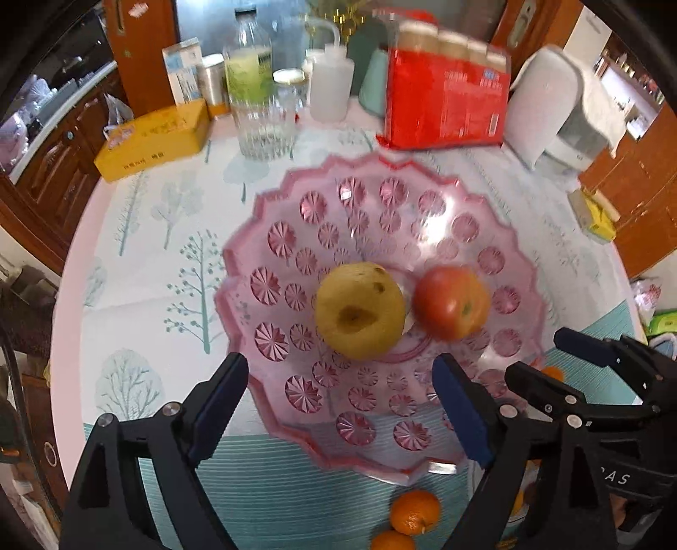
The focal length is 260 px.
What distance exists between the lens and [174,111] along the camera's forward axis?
0.28 meters

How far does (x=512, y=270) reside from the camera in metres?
0.21

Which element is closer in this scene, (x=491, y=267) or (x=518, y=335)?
(x=518, y=335)

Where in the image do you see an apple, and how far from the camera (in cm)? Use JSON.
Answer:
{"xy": [451, 301], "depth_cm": 18.7}

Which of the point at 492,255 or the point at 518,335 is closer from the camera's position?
the point at 518,335

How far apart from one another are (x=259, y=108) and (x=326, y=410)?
0.30 meters

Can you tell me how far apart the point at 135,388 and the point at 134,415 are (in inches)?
1.07

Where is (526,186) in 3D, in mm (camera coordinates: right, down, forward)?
(363, -191, 374)

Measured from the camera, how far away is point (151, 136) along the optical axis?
0.818 feet

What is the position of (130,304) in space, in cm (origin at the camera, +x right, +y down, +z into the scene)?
(-21.6, 1.9, 21.0)

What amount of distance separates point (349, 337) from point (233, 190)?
0.23m

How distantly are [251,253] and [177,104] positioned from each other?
37.8 centimetres

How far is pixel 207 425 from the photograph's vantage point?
70 millimetres

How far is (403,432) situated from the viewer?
6.37 inches

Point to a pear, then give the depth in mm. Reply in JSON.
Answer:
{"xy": [360, 311], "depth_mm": 167}

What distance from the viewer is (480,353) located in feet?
0.68

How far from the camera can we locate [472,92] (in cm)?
27.2

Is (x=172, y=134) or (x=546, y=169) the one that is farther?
(x=546, y=169)

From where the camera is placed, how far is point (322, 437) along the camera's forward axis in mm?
141
